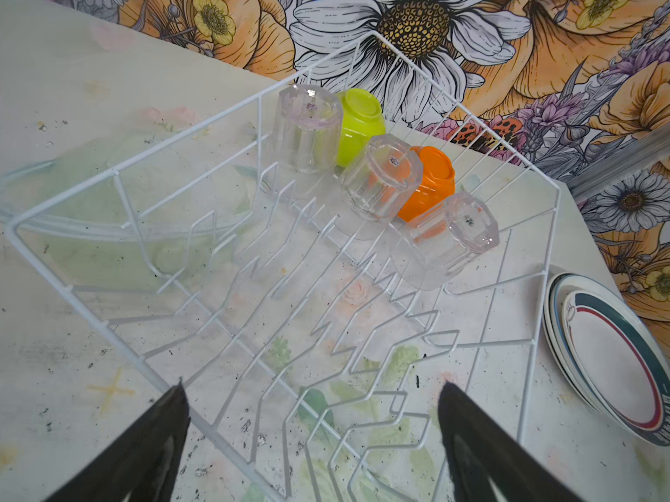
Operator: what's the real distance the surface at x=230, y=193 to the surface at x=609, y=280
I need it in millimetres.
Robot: Best guess: 702 millimetres.
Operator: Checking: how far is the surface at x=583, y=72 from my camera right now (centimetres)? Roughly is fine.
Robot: Around 49 centimetres.
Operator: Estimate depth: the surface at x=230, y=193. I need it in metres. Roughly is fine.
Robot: Looks like 0.33 metres.
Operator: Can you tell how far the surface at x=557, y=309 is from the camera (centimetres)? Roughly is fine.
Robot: Its depth is about 41 centimetres.
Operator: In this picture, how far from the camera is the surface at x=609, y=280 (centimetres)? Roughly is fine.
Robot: It's about 58 centimetres away.
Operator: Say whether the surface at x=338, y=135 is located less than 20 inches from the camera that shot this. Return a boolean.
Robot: true
